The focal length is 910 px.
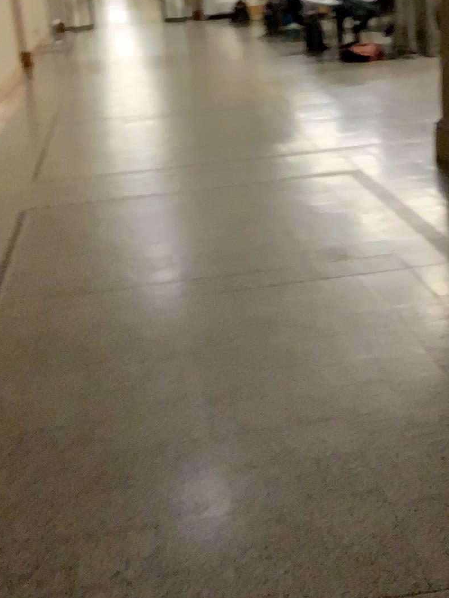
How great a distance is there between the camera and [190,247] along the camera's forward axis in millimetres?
4494

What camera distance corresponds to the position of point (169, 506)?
2478mm

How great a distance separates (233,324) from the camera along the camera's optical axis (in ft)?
11.8

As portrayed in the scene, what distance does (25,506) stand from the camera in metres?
2.53

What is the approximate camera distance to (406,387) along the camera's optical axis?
2.98 meters

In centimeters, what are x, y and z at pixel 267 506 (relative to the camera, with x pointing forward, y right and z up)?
(244, 11, -54)

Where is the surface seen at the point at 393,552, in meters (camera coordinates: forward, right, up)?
(2.22, 0.40, -0.60)

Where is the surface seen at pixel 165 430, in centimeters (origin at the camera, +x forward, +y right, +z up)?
(286, -18, -40)

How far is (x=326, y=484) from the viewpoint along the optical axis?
251cm

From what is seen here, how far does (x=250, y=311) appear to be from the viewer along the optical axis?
3.69 metres

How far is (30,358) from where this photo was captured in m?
3.44

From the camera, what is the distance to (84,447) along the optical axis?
9.19 ft
